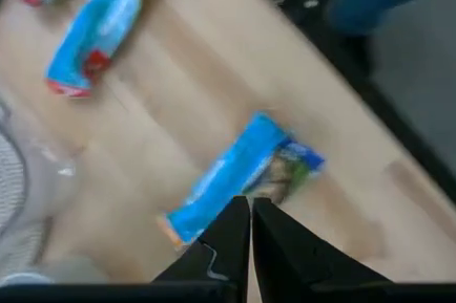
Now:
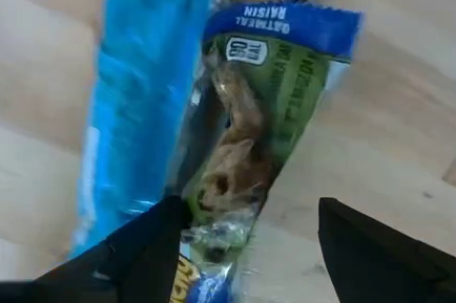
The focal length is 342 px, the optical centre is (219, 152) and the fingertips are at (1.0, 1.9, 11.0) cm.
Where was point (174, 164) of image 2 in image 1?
[247, 184]
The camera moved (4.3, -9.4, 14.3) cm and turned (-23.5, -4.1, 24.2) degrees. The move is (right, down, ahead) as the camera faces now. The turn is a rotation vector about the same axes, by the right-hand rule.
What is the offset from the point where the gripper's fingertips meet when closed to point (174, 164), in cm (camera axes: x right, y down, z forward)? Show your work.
Match in image 1: (247, 184)
Lens distortion: small
Without the rotation = (247, 184) rotated by (23.5, 4.1, -24.2) degrees = (254, 23)
Disparity in y = 23 - 164 = -141 px
Pixels from centre = 23 - 152 = -129 px
Depth = (focal length * move down - pixels from centre * move ahead) / disparity = (342 * (-9.4) - (-129) * 14.3) / (-141) = (-3214.8 - (-1844.7)) / (-141) = -1370.1 / (-141) = 9.7 cm
Right of the camera = (x - centre x) * depth / focal length = (174 - 219) * 9.7 / 342 = -1.3 cm
Down from the camera = (y - centre y) * depth / focal length = (164 - 152) * 9.7 / 342 = 0.3 cm
From the fingertips = (right, down, depth) - fingertips = (-1.3, 0.3, 9.7) - (1.0, 1.9, 11.0) = (-2.3, -1.6, -1.3) cm
If I closed now, would that point be between the fingertips? no
